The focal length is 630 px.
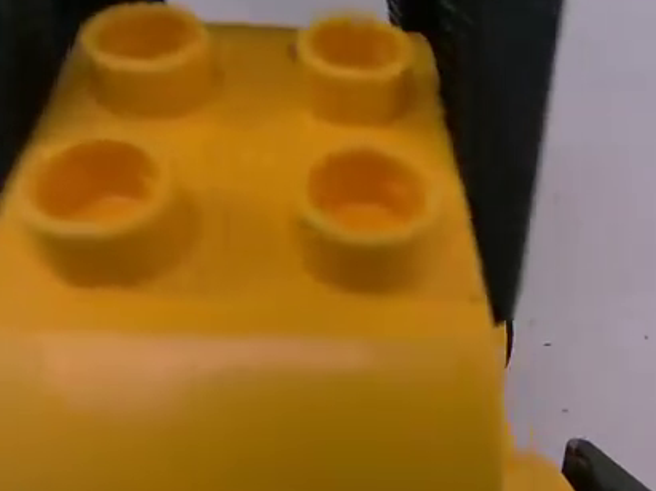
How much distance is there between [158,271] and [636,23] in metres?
0.231

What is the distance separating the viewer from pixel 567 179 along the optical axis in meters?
0.161

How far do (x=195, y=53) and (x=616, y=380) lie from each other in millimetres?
107

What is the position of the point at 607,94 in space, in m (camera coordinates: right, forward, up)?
(0.085, 0.187, 0.046)

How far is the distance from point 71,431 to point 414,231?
22 mm

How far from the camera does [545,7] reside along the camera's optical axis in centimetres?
4.7

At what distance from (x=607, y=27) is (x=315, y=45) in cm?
19.9

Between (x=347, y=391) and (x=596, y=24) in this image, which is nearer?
(x=347, y=391)

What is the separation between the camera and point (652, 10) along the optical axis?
0.224 m

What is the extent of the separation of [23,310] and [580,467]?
0.071 meters

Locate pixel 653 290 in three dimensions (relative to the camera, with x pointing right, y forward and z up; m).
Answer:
(0.073, 0.136, -0.010)

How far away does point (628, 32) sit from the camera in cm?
21.3

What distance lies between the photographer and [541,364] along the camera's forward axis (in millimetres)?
123

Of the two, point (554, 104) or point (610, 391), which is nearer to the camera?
point (610, 391)

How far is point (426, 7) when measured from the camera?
8.1cm

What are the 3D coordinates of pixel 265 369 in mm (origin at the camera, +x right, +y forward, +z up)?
(-3, 34, -7)

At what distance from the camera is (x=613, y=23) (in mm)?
217

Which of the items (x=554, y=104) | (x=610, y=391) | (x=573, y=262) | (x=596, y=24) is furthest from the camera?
(x=596, y=24)

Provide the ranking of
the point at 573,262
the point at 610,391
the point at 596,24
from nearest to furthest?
the point at 610,391 → the point at 573,262 → the point at 596,24

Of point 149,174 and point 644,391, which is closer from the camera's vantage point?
point 149,174

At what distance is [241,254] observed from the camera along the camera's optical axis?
0.039 meters

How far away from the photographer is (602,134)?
17.4cm
